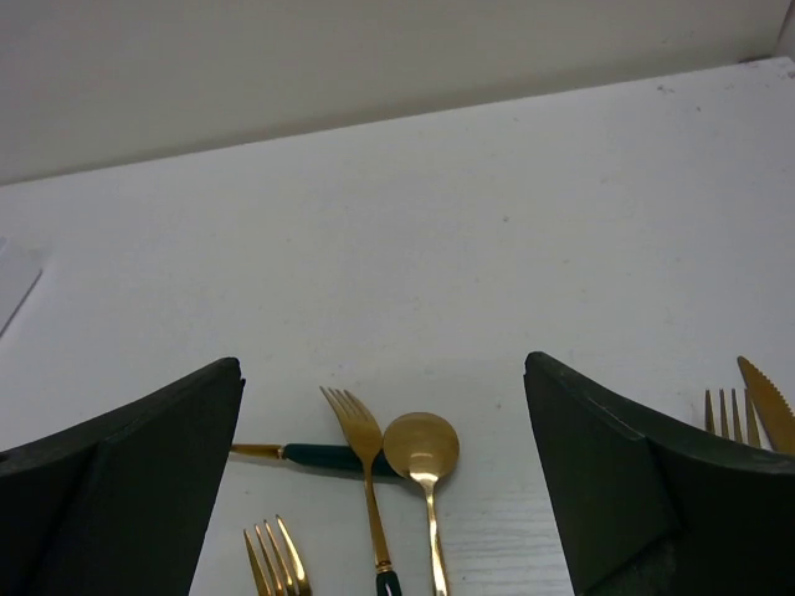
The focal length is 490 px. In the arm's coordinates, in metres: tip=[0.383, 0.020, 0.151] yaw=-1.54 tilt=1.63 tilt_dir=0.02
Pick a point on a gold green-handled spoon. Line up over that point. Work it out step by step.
Gold green-handled spoon: at (420, 441)
Spot straight below the gripper: (442, 515)
Error right in the picture ≈ -0.009 m
Error up in the picture ≈ 0.036 m
Picture right, in the arm's axes = (cos(yaw), sin(yaw)) = (cos(-1.54), sin(-1.54)) = (0.031, -1.000)
Picture up, in the arm's axes = (-sin(yaw), cos(yaw)) = (1.000, 0.031)
Move = error right × picture right + error up × picture up = -0.009 × (0.031, -1.000) + 0.036 × (1.000, 0.031) = (0.036, 0.010) m
Goal = tip + move = (0.383, 0.020) + (0.036, 0.010) = (0.419, 0.030) m
Length of the move = √(0.036² + 0.010²) = 0.037 m
Lined up to begin with (within 0.02 m)? 0.037 ≥ 0.02, so no
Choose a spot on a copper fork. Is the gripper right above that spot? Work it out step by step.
Copper fork: at (752, 427)
Spot straight below the gripper: (442, 515)
Error right in the picture ≈ 0.157 m
Error up in the picture ≈ 0.031 m
Picture right, in the arm's axes = (cos(yaw), sin(yaw)) = (cos(-1.54), sin(-1.54)) = (0.031, -1.000)
Picture up, in the arm's axes = (-sin(yaw), cos(yaw)) = (1.000, 0.031)
Move = error right × picture right + error up × picture up = 0.157 × (0.031, -1.000) + 0.031 × (1.000, 0.031) = (0.036, -0.156) m
Goal = tip + move = (0.383, 0.020) + (0.036, -0.156) = (0.419, -0.136) m
Length of the move = √(0.036² + (-0.156)²) = 0.160 m
Lined up (within 0.02 m)? 0.160 ≥ 0.02, so no
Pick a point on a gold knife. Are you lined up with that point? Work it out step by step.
Gold knife: at (774, 410)
Spot straight below the gripper: (442, 515)
Error right in the picture ≈ 0.170 m
Error up in the picture ≈ 0.040 m
Picture right, in the arm's axes = (cos(yaw), sin(yaw)) = (cos(-1.54), sin(-1.54)) = (0.031, -1.000)
Picture up, in the arm's axes = (-sin(yaw), cos(yaw)) = (1.000, 0.031)
Move = error right × picture right + error up × picture up = 0.170 × (0.031, -1.000) + 0.040 × (1.000, 0.031) = (0.045, -0.169) m
Goal = tip + move = (0.383, 0.020) + (0.045, -0.169) = (0.428, -0.149) m
Length of the move = √(0.045² + (-0.169)²) = 0.175 m
Lined up (within 0.02 m)? 0.175 ≥ 0.02, so no
